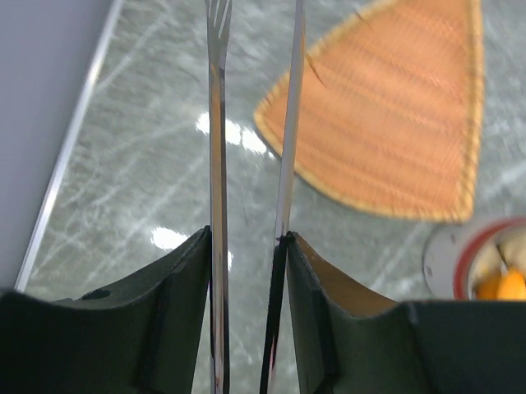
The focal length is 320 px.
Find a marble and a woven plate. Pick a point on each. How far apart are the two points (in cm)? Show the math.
Marble: at (132, 200), depth ≈ 34.3 cm
Woven plate: at (391, 121), depth ≈ 32.9 cm
Difference in the image plane ≈ 28.3 cm
Depth difference = 34.3 - 32.9 = 1.4 cm
Total distance = √(difference in the image plane² + depth difference²) = √(28.3² + 1.4²) = 28.3 cm
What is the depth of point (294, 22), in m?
0.33
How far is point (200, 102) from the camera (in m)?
0.34
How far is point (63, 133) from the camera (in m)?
0.34
